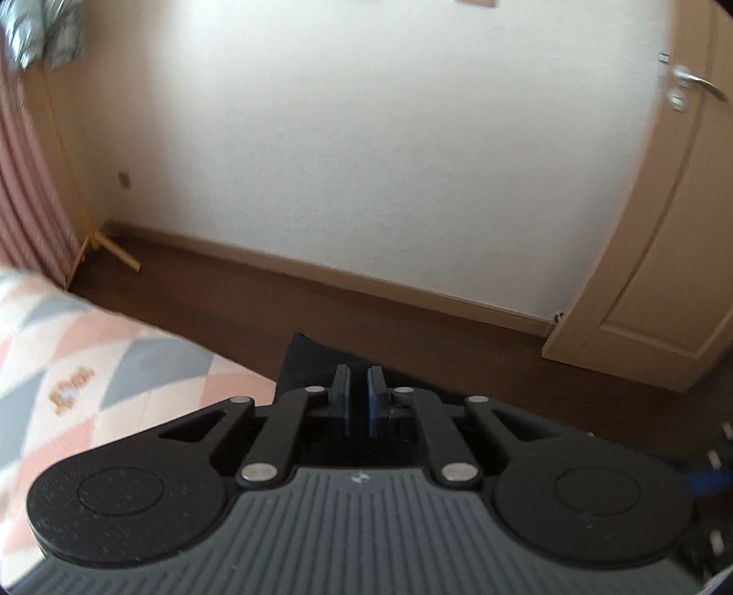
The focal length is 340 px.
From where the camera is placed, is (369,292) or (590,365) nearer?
(590,365)

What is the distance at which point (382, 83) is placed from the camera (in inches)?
30.66

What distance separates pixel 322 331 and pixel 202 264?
0.676 meters

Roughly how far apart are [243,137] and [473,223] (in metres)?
0.787

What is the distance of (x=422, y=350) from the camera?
1102mm

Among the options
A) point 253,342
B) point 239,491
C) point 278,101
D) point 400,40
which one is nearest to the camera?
point 239,491

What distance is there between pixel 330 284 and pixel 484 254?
0.591 meters

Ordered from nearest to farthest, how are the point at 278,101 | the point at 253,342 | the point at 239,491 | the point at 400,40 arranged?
the point at 239,491 → the point at 400,40 → the point at 278,101 → the point at 253,342

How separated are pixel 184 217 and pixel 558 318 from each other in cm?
155.8

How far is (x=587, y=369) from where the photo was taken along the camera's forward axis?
1.009m

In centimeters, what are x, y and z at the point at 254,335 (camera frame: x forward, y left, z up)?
(114.3, 37.2, -14.0)

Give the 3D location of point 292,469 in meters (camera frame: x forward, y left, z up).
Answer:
(0.063, 0.014, -0.036)

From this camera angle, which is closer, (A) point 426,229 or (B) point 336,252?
(A) point 426,229

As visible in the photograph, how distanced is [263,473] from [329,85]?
98.2cm

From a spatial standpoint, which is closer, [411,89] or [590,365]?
[411,89]

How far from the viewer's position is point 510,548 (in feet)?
0.135

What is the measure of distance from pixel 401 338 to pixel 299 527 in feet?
3.635

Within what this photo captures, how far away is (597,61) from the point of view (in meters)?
0.535

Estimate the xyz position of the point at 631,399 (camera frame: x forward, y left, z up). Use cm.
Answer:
(90.5, -95.3, -37.3)

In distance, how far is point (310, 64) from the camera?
79.0 cm

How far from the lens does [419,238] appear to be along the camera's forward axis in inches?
42.06

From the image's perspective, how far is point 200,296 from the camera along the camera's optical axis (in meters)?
1.274

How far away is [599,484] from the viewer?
49 mm
